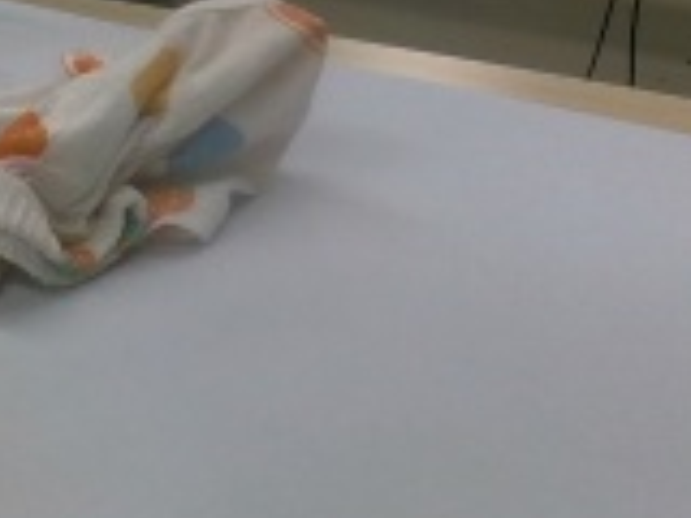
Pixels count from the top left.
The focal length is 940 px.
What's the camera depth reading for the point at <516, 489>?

Close to 23.0cm.

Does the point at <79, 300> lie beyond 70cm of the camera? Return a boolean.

False

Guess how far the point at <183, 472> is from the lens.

22.7cm.

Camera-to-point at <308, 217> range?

The camera is 34.9cm from the point at <308, 217>.

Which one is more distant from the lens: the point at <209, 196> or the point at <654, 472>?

The point at <209, 196> is more distant.

